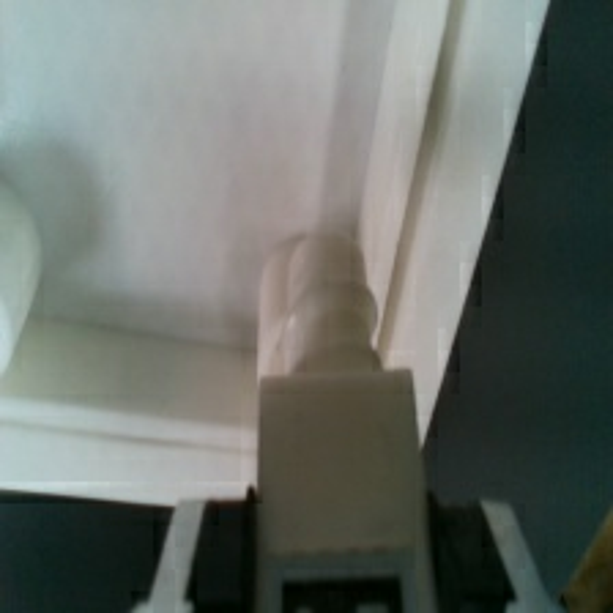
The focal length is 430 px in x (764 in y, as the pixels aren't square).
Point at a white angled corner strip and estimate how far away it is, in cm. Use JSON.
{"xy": [488, 45], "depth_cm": 12.2}
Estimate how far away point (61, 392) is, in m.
0.164
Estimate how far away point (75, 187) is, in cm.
15.8
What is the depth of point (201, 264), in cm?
17.3
